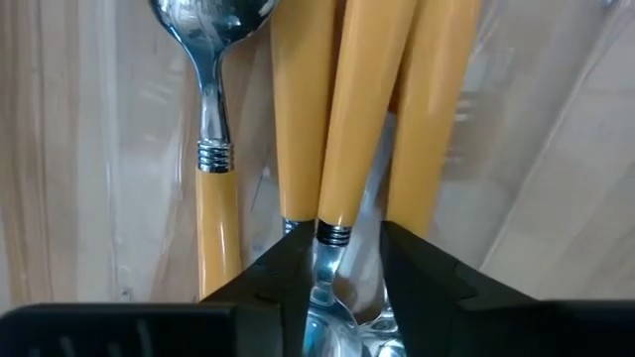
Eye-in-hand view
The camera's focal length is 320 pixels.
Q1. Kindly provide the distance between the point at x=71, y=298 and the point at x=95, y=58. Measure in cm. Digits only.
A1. 11.1

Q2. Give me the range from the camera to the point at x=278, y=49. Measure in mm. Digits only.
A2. 85

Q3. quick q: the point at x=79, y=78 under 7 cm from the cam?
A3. Nope.

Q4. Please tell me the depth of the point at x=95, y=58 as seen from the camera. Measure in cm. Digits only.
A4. 10.1

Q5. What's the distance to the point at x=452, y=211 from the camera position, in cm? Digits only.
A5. 11.6

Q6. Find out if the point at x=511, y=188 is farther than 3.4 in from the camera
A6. Yep.

